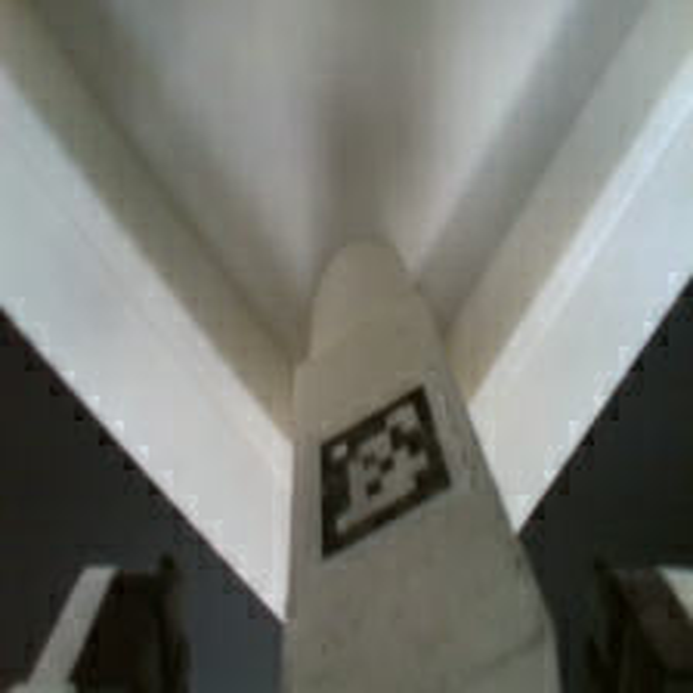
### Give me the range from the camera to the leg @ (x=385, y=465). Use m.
About 0.084 m

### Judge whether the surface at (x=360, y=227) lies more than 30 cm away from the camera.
No

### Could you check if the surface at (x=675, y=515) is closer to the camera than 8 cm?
No

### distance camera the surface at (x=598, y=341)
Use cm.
About 12.2 cm

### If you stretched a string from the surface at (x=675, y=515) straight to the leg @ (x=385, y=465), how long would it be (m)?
About 0.141 m

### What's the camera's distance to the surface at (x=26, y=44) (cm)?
About 11.5 cm

